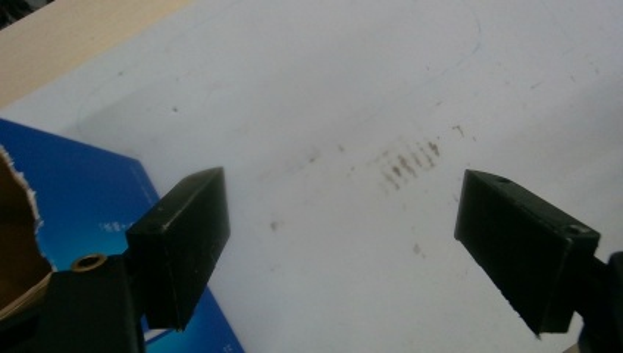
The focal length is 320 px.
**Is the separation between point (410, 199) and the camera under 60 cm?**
yes

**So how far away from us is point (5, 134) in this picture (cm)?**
Roughly 16.8 cm.

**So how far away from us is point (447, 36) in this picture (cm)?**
33.6 cm.

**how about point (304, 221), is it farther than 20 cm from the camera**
yes

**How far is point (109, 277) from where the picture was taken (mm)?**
I'd estimate 61 mm.

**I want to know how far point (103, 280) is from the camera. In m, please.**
It's roughly 0.061 m from the lens.

